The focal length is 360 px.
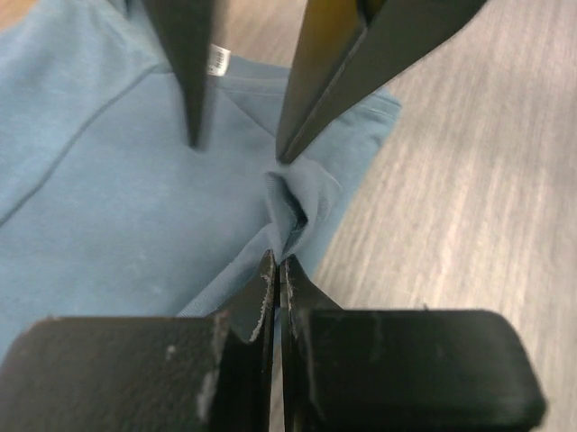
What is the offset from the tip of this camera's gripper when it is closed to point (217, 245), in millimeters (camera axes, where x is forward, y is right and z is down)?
(15, -30, -6)

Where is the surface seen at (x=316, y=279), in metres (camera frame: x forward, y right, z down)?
(0.167, 0.013, 0.029)

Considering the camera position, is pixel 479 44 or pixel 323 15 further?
pixel 479 44

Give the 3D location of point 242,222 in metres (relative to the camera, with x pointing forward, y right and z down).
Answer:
(0.168, -0.022, 0.002)

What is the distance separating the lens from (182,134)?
188mm

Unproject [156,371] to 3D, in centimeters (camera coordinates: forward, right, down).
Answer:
(3.0, -1.1, 1.3)

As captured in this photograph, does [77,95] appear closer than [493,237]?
No

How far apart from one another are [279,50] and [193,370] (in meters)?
0.23

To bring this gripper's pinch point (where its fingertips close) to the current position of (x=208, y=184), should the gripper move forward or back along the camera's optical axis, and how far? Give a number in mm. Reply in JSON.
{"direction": "forward", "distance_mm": 28}

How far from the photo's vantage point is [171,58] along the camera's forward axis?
0.09m

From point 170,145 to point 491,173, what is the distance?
0.17 meters

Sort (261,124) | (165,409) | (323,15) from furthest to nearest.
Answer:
(261,124)
(323,15)
(165,409)

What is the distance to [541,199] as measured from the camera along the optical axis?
7.13 inches

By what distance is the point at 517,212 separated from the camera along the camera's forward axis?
0.18m

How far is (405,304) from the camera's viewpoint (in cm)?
16.1

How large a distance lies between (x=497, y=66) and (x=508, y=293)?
0.14 m

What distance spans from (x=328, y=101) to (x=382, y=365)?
0.08 meters

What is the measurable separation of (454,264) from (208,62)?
142 millimetres

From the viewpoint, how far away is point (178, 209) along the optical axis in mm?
173

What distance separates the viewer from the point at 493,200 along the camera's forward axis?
182 millimetres

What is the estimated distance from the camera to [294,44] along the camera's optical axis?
229 millimetres

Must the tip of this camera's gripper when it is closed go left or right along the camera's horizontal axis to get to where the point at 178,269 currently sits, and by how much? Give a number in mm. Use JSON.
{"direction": "left", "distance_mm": 47}

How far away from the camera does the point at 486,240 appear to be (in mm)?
173

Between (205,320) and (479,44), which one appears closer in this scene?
(205,320)

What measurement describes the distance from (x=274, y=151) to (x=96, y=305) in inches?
4.32

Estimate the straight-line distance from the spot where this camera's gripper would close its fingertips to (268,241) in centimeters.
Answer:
1.6

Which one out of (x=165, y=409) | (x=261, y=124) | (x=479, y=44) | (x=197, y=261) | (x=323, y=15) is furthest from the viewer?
(x=479, y=44)
